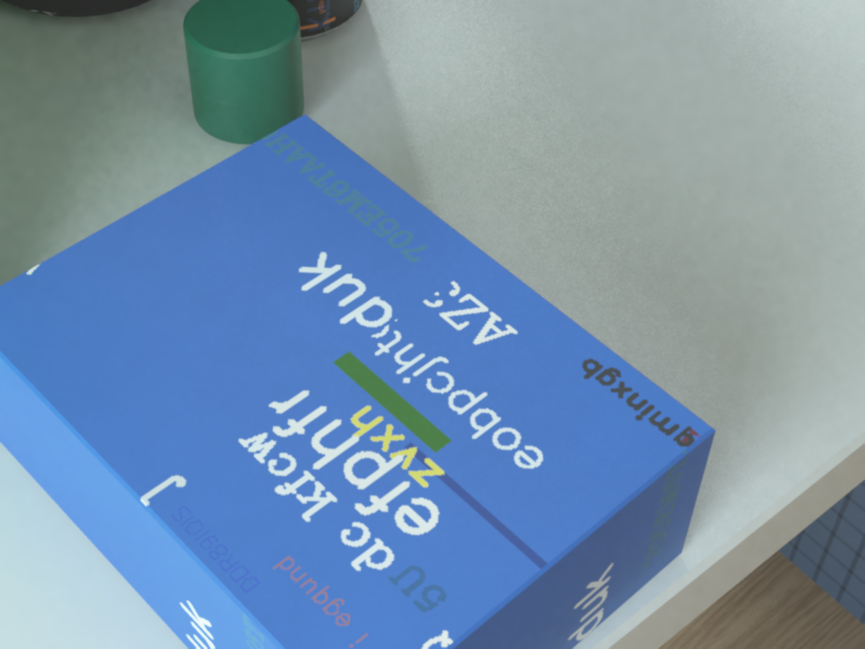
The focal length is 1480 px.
[INFO] distance between the cylinder at (244,67) and pixel (672,410) (mm): 184
[INFO] range delta pixel (650,13) minus the cylinder at (244,67) (mm): 75
[INFO] estimated 3D distance, pixel (376,533) to pixel (95,347) (mm): 84
